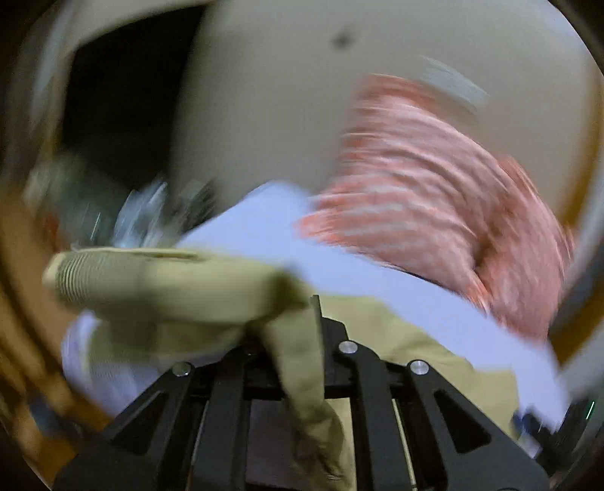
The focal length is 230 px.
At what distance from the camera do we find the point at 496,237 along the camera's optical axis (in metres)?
0.506

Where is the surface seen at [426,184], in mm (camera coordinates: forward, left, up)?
(451, -280, 142)

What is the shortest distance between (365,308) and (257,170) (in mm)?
536

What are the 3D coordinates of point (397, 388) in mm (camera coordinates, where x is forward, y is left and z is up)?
(66, -34, -50)

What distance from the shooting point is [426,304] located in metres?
0.405

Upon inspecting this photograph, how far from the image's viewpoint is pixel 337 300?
12.25 inches

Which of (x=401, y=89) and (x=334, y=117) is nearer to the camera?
(x=401, y=89)

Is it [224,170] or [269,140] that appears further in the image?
[224,170]

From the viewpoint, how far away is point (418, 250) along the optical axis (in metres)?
0.450

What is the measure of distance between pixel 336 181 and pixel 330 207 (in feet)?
0.283

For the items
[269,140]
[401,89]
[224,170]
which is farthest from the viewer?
[224,170]

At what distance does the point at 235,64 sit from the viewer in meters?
0.510

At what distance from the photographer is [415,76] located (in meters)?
0.428

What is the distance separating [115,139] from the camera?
1.769 feet

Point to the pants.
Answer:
(170, 280)

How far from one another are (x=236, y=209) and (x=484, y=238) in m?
0.686

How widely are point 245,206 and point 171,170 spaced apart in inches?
18.63

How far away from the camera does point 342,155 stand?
589 millimetres
